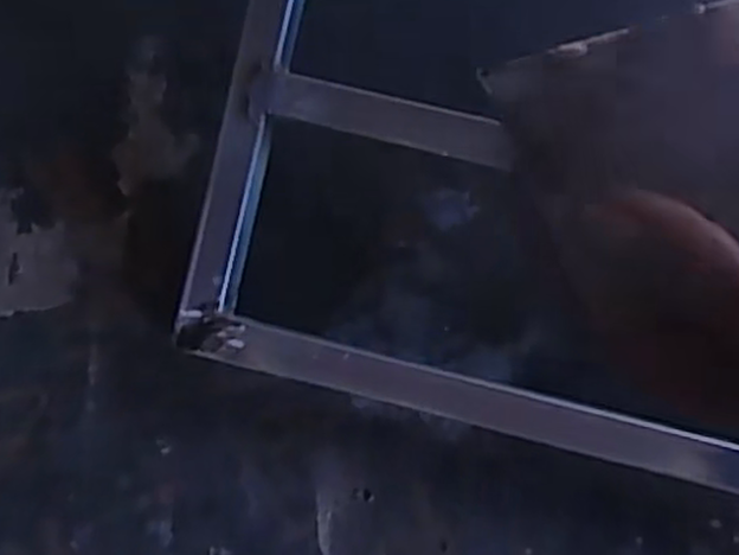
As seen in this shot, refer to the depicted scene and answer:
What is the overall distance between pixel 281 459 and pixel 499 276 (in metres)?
0.134

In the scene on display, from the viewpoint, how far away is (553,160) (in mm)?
266

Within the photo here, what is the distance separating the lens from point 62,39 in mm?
480

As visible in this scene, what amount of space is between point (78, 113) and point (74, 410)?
0.159 meters

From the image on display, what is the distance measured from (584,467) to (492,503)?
1.77 inches

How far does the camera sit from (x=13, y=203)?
1.469 feet

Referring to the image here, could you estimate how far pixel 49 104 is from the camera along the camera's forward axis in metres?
0.467

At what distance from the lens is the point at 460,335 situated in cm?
42.1

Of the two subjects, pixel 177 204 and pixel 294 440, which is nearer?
pixel 294 440

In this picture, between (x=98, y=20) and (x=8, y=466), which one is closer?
(x=8, y=466)

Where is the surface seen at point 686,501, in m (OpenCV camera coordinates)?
(0.141, 0.099, 0.387)

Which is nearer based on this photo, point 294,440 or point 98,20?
point 294,440

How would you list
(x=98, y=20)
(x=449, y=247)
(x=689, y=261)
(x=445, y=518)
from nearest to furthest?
(x=689, y=261) < (x=445, y=518) < (x=449, y=247) < (x=98, y=20)

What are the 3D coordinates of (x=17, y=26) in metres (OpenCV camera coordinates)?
(-0.192, -0.137, 0.482)

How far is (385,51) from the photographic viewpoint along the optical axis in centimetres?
47.7

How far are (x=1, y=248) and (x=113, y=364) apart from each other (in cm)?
8.6

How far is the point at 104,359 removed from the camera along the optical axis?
1.371 ft

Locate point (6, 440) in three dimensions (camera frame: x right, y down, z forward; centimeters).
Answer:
(-16.7, 7.5, 40.7)

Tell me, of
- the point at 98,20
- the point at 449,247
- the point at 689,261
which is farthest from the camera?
the point at 98,20

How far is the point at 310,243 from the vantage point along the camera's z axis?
1.393 ft

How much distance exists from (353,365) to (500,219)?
0.344 ft

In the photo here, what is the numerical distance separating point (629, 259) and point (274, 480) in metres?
0.213

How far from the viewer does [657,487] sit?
387 mm
